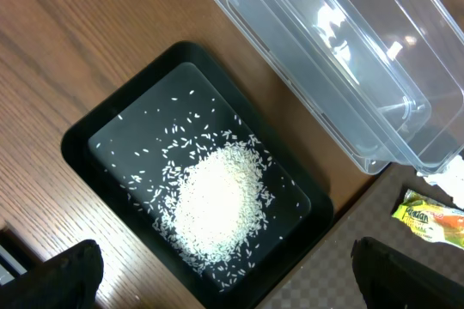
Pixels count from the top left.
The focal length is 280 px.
**The gripper tips — how far from the shallow black tray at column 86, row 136?
A. 279 millimeters
B. 198 millimeters
C. 141 millimeters**
A. 279 millimeters

